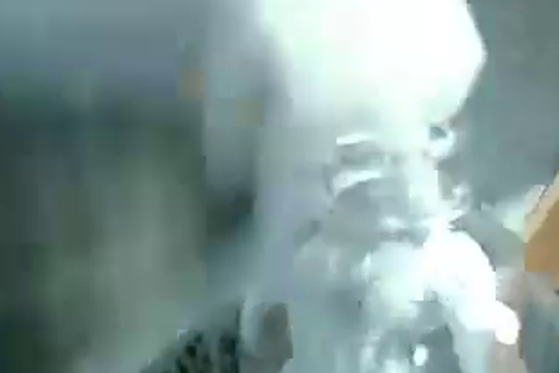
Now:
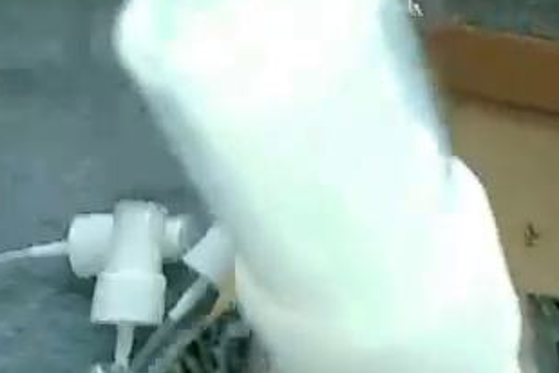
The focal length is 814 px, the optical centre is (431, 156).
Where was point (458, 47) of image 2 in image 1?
out of view
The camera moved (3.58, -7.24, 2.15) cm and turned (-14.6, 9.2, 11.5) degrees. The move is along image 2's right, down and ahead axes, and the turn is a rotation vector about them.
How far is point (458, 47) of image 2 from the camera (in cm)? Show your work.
Same point in image 1: out of view, so can't triangulate
Depth ≈ 31.5 cm
